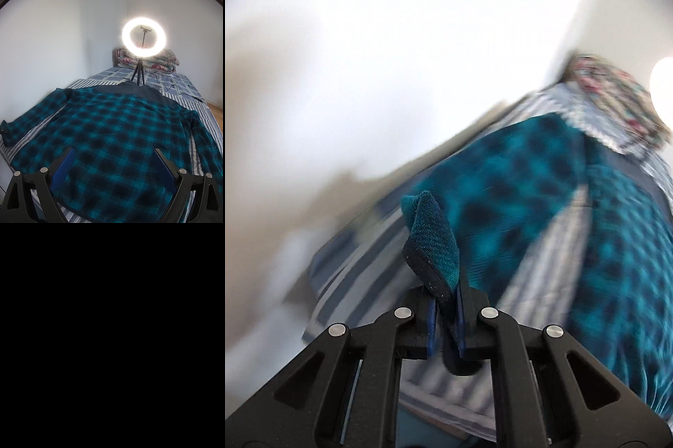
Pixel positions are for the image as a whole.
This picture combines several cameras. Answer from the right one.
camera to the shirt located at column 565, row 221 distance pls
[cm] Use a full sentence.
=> From the viewpoint of this photo, the shirt located at column 565, row 221 is 27.0 centimeters away.
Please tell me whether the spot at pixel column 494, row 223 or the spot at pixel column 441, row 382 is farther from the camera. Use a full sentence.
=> Out of the spot at pixel column 494, row 223 and the spot at pixel column 441, row 382, the one further from the camera is the spot at pixel column 494, row 223.
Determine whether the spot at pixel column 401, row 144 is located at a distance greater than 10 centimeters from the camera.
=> yes
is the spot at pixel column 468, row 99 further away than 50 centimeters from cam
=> no
